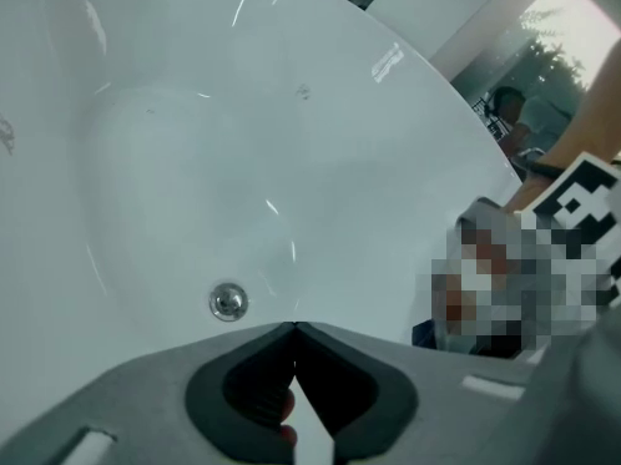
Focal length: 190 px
The width of the drain located at [228, 301] is 0.071 metres.
From the lens, the drain located at [228, 301] is about 0.323 metres away.
